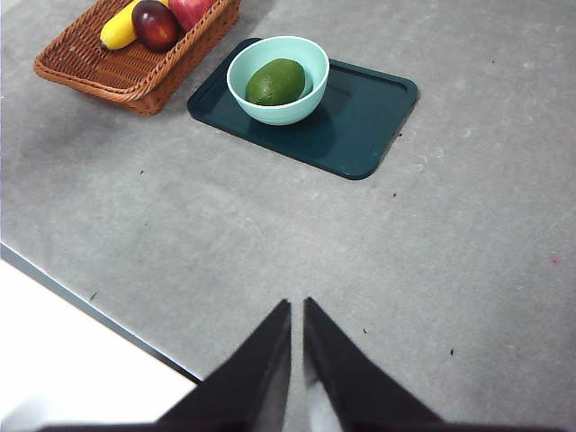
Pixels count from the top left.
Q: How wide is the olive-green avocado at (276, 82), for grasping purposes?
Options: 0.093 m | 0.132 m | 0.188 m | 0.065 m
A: 0.065 m
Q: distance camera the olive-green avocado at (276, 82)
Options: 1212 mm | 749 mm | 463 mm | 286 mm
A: 463 mm
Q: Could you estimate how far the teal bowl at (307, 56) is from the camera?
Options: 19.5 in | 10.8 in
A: 19.5 in
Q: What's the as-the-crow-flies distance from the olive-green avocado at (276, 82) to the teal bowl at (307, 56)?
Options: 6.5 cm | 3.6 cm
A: 6.5 cm
